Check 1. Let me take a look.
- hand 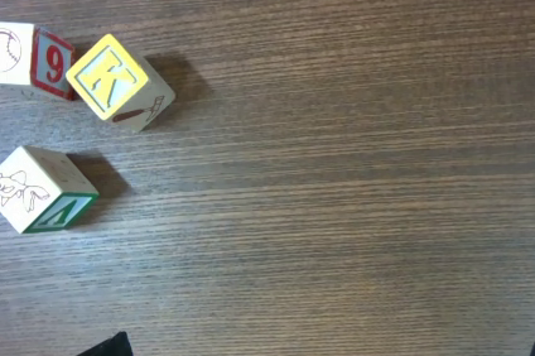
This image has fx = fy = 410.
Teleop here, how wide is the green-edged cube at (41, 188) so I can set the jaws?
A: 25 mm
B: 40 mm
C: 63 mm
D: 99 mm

B

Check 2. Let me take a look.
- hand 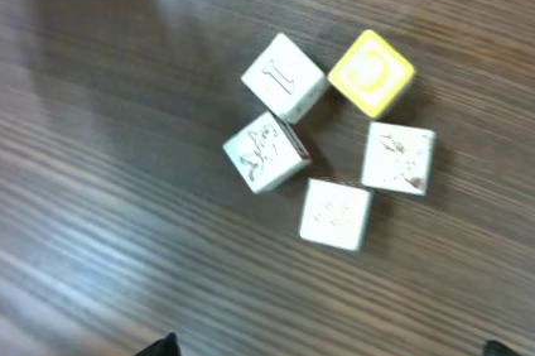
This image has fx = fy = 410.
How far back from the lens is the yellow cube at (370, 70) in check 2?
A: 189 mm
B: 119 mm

A

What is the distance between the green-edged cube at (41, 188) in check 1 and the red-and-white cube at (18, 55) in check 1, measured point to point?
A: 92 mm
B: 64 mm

B

